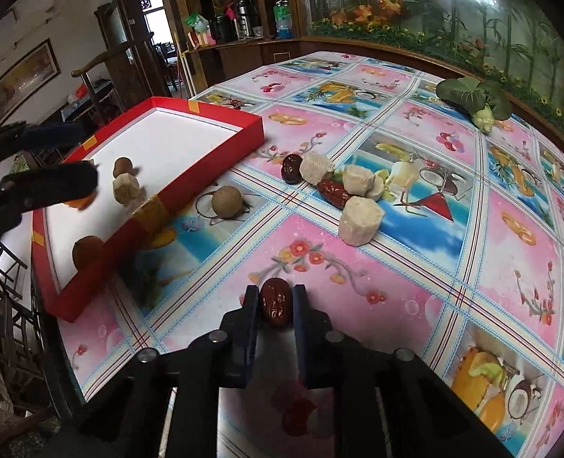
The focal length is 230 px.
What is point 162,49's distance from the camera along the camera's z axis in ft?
8.488

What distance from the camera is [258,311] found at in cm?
10.7

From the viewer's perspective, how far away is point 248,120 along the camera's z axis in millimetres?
221

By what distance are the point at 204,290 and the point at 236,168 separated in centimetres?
12.0

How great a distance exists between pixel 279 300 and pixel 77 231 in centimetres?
22.4

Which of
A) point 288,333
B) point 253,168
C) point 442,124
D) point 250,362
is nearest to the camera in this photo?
point 250,362

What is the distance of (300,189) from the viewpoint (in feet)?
0.604

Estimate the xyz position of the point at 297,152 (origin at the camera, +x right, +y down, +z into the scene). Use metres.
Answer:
(0.015, -0.074, 0.217)

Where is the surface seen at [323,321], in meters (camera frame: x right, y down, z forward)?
(0.018, 0.039, 0.091)

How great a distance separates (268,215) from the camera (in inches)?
6.71

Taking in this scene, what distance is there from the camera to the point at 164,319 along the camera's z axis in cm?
12.5

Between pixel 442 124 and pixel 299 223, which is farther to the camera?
pixel 442 124

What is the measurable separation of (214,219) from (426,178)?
188 millimetres

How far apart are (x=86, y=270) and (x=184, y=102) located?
255 mm

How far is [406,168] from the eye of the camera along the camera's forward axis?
190 mm

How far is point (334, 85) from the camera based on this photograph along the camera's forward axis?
1.112 ft

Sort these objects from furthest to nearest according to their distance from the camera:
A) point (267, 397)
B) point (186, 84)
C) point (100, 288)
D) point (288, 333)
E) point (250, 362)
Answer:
1. point (186, 84)
2. point (100, 288)
3. point (288, 333)
4. point (267, 397)
5. point (250, 362)

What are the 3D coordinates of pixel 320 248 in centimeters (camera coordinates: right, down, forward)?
(2.5, 1.2, 14.9)

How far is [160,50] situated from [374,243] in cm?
436.5

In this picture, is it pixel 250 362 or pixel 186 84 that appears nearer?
pixel 250 362

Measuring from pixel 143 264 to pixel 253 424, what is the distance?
0.134 metres

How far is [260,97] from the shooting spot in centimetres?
32.2

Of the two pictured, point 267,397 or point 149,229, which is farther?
point 149,229
